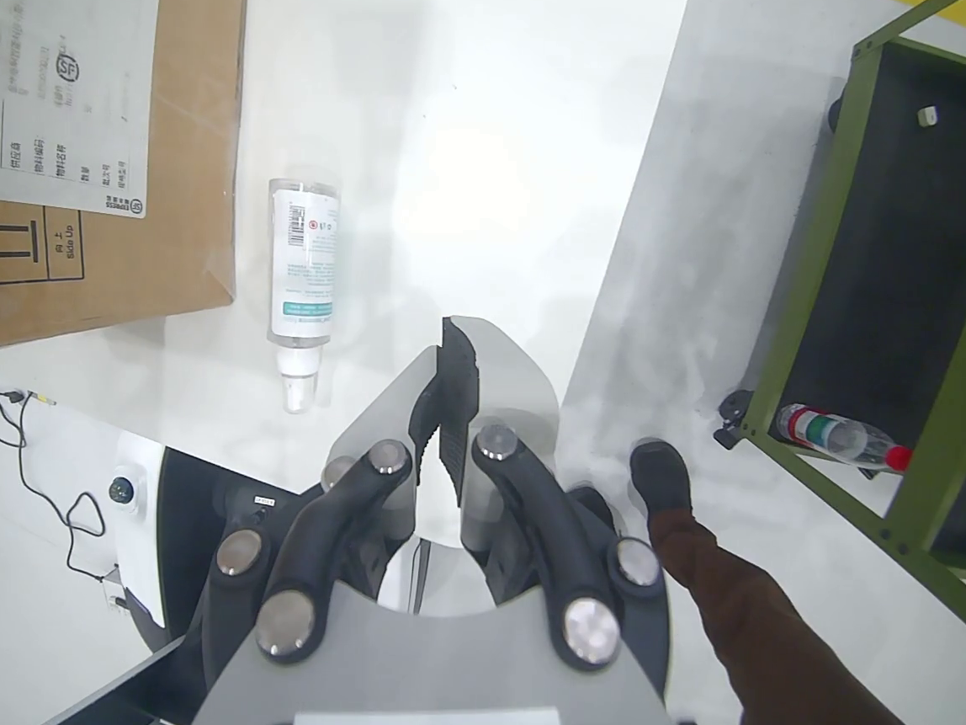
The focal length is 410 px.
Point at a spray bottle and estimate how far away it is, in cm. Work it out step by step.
Position in the image: (304, 265)
Endpoints: (303, 412), (305, 182)
Apparent span = √((305 - 303)² + (412 - 182)²) = 230 px
Real span ≈ 14.1 cm
Distance = focal length · real span / apparent span = 410 · 14.1 / 230 = 25.1 cm
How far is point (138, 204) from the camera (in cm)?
20.2
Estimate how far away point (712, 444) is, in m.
0.855
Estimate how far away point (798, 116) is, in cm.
69.2
